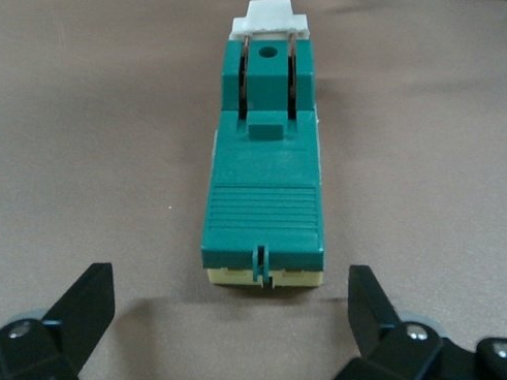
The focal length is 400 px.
Find the offset of the switch located at <263, 180> from the fingertip point, expressed in the gripper frame. Report lengths in cm. Use a full sentence. Answer: I can touch the switch located at <263, 180> with my fingertips by moving 1.3 centimetres right, 4.6 centimetres up and 0.7 centimetres back.
